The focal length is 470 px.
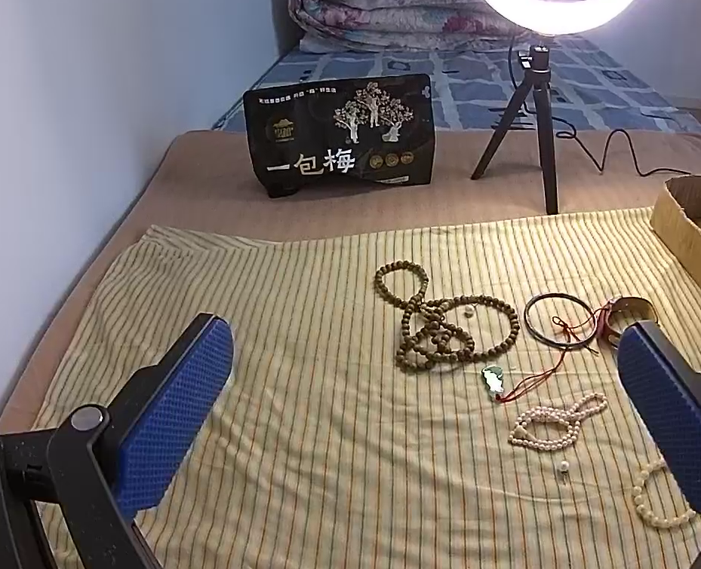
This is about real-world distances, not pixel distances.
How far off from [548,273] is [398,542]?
30.8cm

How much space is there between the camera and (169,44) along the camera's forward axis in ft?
2.134

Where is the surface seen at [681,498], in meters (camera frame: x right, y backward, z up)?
(0.226, -0.250, -0.173)

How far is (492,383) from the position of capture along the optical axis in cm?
35.7

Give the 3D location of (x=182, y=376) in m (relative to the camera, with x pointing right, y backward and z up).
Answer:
(-0.036, -0.093, -0.020)

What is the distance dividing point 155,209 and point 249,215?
0.141 m

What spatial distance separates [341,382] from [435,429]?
0.086 m

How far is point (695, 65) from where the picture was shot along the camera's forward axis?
146.0 centimetres

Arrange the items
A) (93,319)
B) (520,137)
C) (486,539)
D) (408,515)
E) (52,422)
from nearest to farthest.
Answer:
1. (486,539)
2. (408,515)
3. (52,422)
4. (93,319)
5. (520,137)

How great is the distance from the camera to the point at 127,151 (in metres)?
0.591

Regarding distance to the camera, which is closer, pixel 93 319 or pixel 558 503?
pixel 558 503

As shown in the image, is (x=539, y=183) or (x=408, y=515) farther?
(x=539, y=183)

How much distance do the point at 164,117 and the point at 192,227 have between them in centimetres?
25.3

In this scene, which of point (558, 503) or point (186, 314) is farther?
point (186, 314)

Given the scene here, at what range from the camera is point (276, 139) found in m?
0.552

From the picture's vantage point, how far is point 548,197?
536mm

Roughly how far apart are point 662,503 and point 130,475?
0.335 metres

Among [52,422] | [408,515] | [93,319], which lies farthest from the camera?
[93,319]

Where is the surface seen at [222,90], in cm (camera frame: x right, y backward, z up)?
(-28.1, -89.2, 39.3)

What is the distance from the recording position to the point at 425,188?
1.957 feet

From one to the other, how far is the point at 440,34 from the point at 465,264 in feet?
3.170

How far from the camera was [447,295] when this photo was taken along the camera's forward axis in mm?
444

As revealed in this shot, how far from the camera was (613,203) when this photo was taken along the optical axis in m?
0.534
